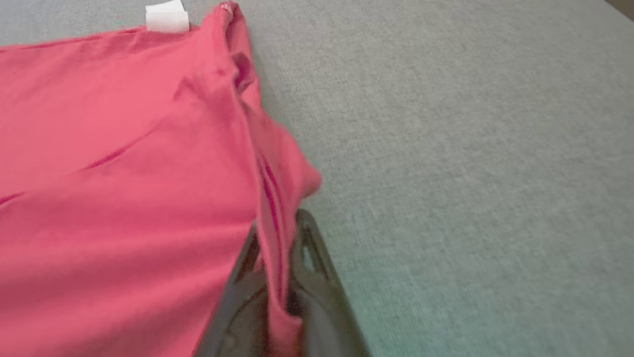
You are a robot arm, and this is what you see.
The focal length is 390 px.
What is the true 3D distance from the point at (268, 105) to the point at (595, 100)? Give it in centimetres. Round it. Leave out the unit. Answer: 17
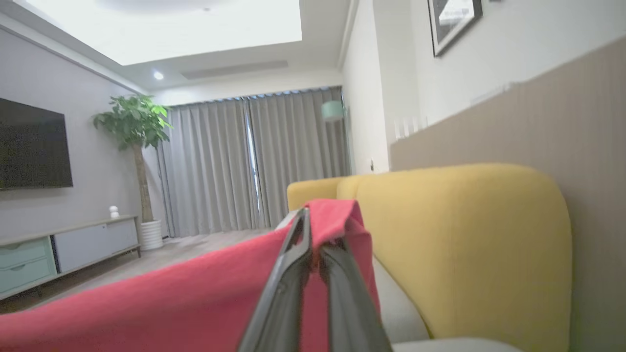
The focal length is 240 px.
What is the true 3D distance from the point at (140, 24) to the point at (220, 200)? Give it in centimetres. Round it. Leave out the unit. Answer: 230
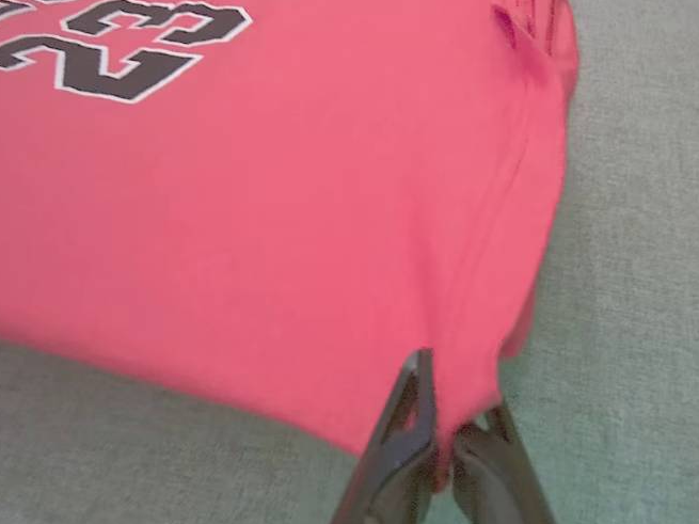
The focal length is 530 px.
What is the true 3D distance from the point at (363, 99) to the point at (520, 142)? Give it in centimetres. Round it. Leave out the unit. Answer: 6
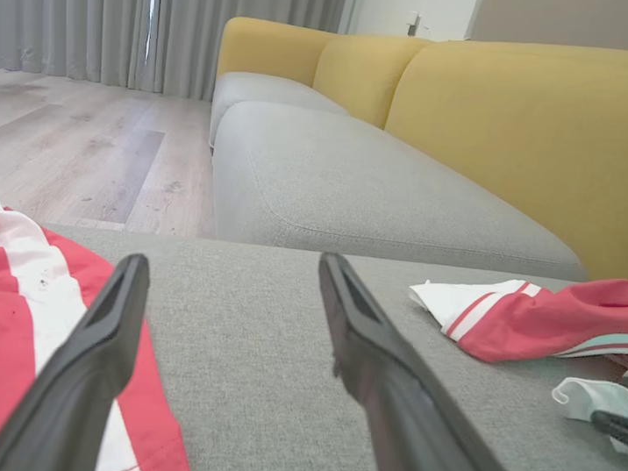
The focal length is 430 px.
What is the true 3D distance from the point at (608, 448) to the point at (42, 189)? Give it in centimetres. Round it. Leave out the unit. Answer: 144
